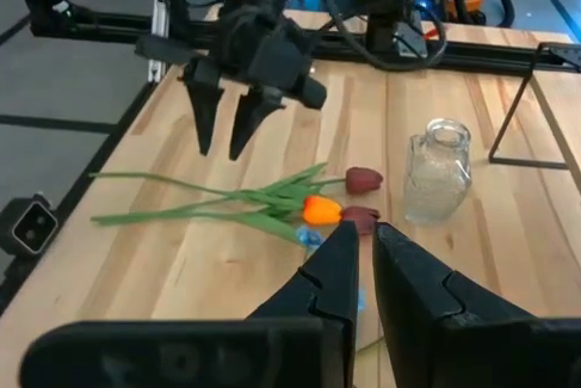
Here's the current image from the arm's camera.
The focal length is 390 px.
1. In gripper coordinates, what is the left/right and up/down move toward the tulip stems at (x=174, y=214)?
left: 20.2 cm, down: 14.8 cm
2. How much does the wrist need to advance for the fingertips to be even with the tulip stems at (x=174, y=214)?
31.5 cm
